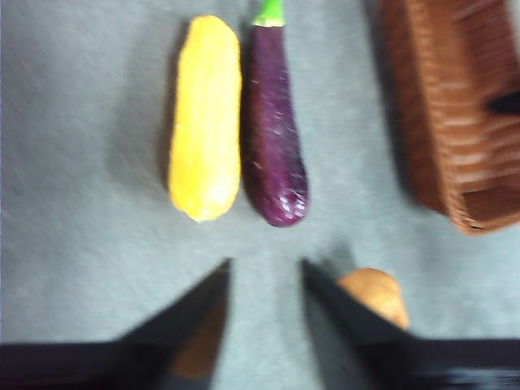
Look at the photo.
In this image, is the basket at pixel column 455, row 106 less than 12 inches from the tips of the fingers?
No
Identify whether the end effector should move up or down in the wrist image to point at the yellow vegetable at pixel column 205, row 118.
Up
How far to the left or right of where the gripper is pointing is the potato at pixel column 375, row 295? [inches] Round it.
Right: 3 inches
Which way, up or down in its own camera frame, should the end effector shift to point directly at the potato at pixel column 375, row 295?
Down
How far off is the potato at pixel column 375, row 295 from whoever took this picture? [inches] Round it.
10 inches
can u tell if the yellow vegetable at pixel column 205, row 118 is left or right of gripper
Left
